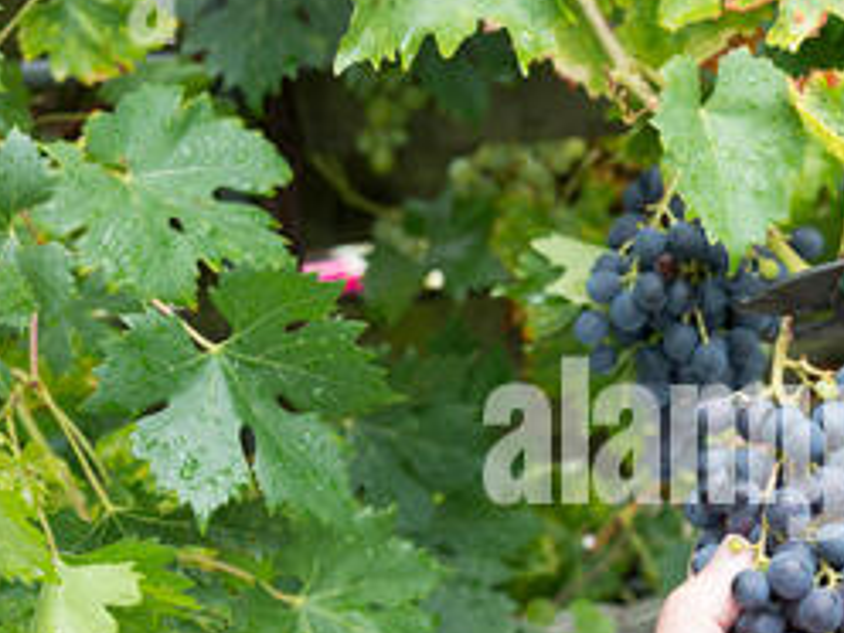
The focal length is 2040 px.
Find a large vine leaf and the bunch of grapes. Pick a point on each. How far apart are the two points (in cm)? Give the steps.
Large vine leaf: at (246, 396), depth ≈ 81.6 cm
Bunch of grapes: at (815, 563), depth ≈ 78.0 cm
Gap across the image ≈ 23.5 cm
Depth gap = 81.6 − 78.0 = 3.6 cm
Distance = √(gap across the image² + depth gap²) = √(23.5² + 3.6²) = 23.8 cm
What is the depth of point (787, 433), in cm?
78.3
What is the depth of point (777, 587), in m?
0.772
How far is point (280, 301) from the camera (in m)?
0.808
